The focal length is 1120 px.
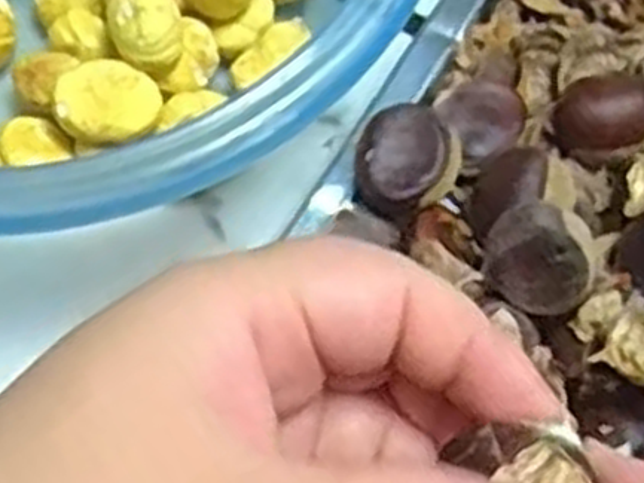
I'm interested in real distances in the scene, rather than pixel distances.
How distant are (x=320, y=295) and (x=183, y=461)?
0.136ft

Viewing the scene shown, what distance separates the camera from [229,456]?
19.2cm

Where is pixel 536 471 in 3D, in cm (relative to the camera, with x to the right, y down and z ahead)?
(3.8, 4.1, 20.3)

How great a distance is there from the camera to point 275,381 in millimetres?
214

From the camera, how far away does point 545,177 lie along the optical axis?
0.295 metres

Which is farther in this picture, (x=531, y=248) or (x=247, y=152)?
(x=531, y=248)

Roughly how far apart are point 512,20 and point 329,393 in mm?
148

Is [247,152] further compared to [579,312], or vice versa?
[579,312]

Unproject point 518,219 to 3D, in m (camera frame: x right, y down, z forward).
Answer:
(0.049, -0.006, 0.281)

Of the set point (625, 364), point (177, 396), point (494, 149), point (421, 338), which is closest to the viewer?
point (177, 396)

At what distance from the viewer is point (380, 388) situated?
0.242m

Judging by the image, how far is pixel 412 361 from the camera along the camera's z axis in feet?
0.720

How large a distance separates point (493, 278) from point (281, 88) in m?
0.078

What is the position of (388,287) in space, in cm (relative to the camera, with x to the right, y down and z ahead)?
(1.3, 0.9, 21.5)

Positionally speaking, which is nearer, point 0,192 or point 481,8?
point 0,192

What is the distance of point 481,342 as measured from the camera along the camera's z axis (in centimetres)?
21.5

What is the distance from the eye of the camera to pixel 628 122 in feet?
1.030

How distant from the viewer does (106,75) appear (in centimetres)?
30.9

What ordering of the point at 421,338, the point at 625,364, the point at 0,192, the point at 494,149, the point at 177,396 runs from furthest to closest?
the point at 494,149
the point at 625,364
the point at 0,192
the point at 421,338
the point at 177,396

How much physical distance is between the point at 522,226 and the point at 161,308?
10.8 cm

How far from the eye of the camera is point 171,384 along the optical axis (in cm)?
19.9

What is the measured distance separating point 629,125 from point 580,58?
2.6 centimetres
